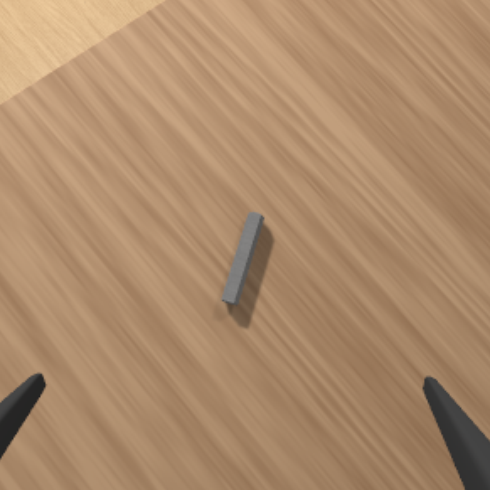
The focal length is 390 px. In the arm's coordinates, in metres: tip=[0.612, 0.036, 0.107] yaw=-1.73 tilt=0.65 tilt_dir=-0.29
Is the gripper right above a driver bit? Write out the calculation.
Driver bit: at (243, 258)
Spot straight below the gripper: (231, 358)
Gap right in the image ≈ 0.005 m
Gap up in the image ≈ 0.050 m
Image right, in the arm's axes = (cos(yaw), sin(yaw)) = (cos(-1.73), sin(-1.73)) = (-0.159, -0.987)
Image up, in the arm's axes = (-sin(yaw), cos(yaw)) = (0.987, -0.159)
Move = gap right × image right + gap up × image up = 0.005 × (-0.159, -0.987) + 0.050 × (0.987, -0.159) = (0.049, -0.013) m
Goal = tip + move = (0.612, 0.036) + (0.049, -0.013) = (0.661, 0.023) m
Length of the move = √(0.049² + (-0.013)²) = 0.051 m
Lined up (within 0.02 m)? 0.051 ≥ 0.02, so no
